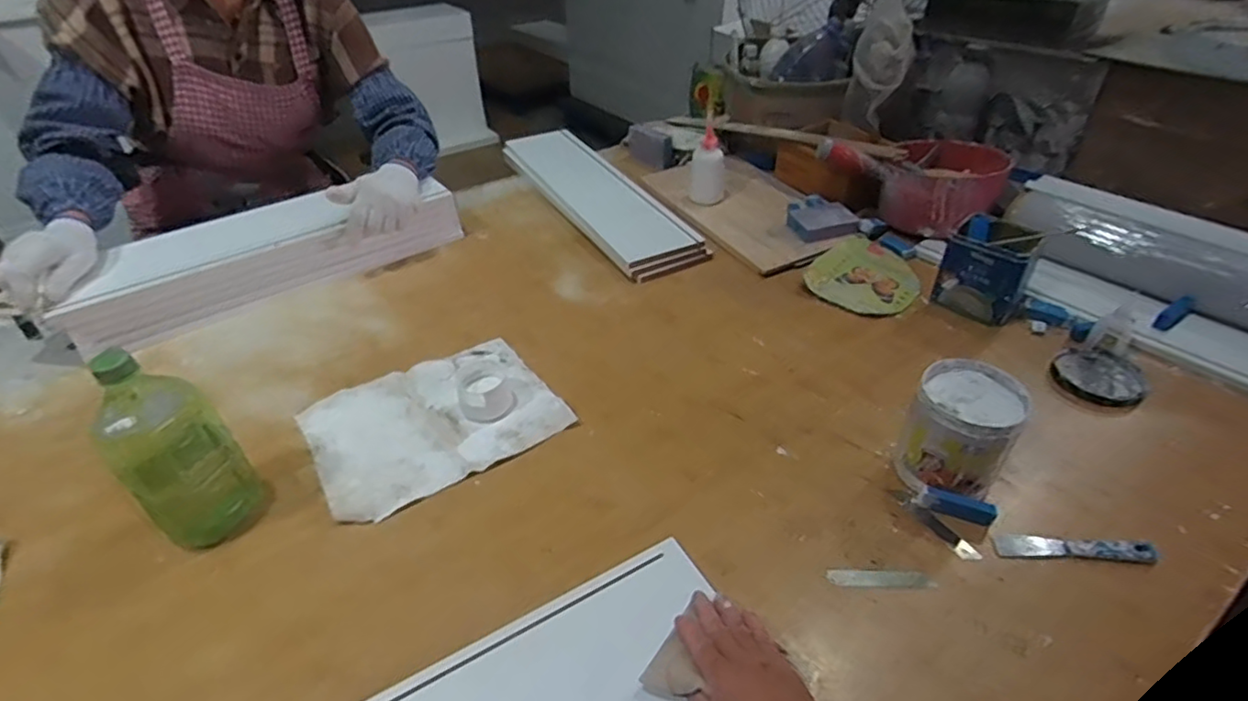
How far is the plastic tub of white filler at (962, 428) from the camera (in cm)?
64.2
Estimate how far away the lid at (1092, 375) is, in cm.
77.6
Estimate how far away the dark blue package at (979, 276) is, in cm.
89.1
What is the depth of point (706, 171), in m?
1.094
